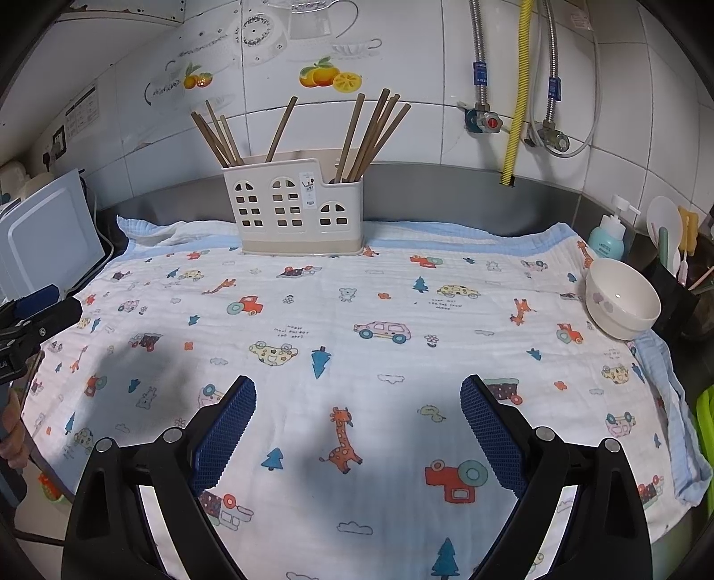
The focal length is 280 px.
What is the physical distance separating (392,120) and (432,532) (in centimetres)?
49.9

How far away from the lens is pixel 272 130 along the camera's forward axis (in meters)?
0.38

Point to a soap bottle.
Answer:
(608,237)

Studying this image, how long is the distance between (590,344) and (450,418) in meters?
0.21

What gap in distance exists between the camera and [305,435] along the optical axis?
0.609 feet

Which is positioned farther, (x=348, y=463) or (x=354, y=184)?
(x=354, y=184)

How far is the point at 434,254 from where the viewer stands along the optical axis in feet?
1.26

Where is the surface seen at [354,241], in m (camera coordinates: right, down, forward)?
(-0.002, -0.087, 0.377)

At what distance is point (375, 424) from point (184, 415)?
6.42 inches

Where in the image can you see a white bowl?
(623,304)

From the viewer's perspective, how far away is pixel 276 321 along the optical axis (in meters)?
0.28

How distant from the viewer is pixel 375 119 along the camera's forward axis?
239 mm

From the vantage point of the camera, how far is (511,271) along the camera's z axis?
1.134ft

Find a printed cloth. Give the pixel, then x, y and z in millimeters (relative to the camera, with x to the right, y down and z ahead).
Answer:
(357, 312), at (2, 10, 290)

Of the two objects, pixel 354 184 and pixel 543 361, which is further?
pixel 354 184

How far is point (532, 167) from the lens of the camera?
0.38 m

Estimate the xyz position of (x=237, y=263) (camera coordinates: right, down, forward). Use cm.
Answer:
(-17.7, -6.0, 38.1)

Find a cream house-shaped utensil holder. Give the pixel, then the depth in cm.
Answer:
(295, 214), 34.9 cm

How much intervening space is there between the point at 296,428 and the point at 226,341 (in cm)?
12.5

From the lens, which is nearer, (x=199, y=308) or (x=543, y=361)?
(x=543, y=361)

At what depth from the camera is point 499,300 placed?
298 millimetres
